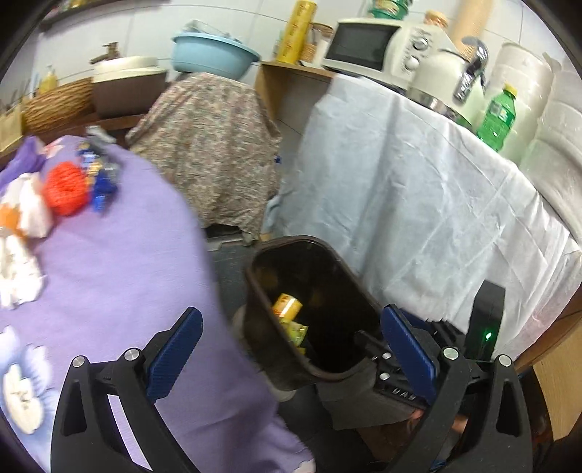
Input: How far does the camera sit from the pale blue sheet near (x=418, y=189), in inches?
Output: It's about 13.8 inches away.
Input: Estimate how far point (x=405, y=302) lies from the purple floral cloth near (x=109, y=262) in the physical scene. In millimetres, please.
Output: Just about 441 millimetres.
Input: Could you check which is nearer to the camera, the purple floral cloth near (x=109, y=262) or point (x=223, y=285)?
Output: The purple floral cloth near (x=109, y=262).
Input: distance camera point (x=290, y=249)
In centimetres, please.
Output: It's 50.4 centimetres away.
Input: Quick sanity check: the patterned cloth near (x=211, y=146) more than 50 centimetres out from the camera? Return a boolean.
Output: True
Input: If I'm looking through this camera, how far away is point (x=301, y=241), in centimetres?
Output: 50.5 centimetres.
